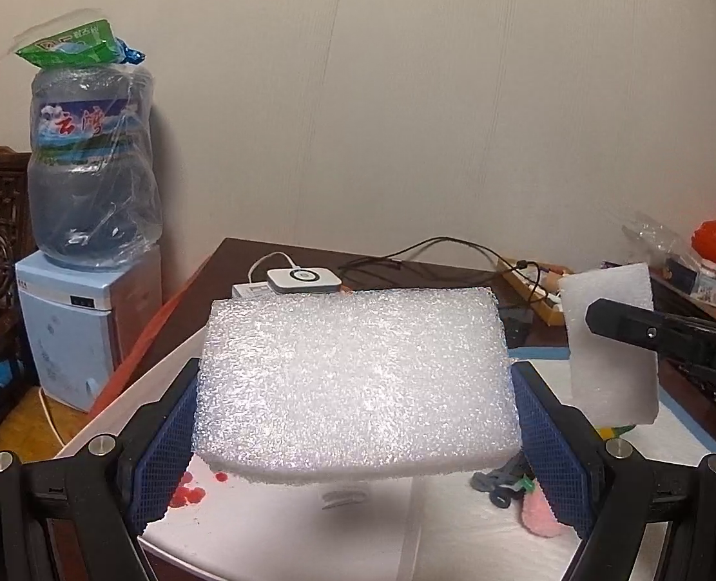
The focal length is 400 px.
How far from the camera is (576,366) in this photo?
0.18 m

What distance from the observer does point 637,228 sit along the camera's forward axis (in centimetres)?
86.8

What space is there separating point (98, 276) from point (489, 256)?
0.86m

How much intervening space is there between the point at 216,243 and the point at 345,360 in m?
0.84

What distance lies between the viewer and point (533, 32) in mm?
710

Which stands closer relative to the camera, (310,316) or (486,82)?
(310,316)

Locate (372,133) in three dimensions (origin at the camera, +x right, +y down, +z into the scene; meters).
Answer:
(0.030, -0.334, 0.797)

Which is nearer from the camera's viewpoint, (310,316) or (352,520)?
(310,316)

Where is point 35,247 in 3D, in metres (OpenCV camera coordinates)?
(-0.807, -0.091, 0.746)

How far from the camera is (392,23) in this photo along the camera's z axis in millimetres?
700

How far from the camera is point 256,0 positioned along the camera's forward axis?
25.94 inches

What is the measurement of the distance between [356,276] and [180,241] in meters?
0.44

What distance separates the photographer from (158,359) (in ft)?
1.33

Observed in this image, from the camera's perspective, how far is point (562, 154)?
0.83 m

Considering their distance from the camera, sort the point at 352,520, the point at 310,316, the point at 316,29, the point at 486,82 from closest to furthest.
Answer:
1. the point at 310,316
2. the point at 352,520
3. the point at 316,29
4. the point at 486,82

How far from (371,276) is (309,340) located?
64.9 cm

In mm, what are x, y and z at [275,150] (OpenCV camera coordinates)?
(-177, -298, 798)

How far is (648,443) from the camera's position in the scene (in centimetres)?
36.9

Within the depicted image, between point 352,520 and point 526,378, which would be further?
point 352,520

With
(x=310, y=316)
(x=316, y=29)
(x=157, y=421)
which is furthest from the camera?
(x=316, y=29)

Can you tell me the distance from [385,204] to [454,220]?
0.17 meters

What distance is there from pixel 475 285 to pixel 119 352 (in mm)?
743

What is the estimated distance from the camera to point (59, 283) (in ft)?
1.94
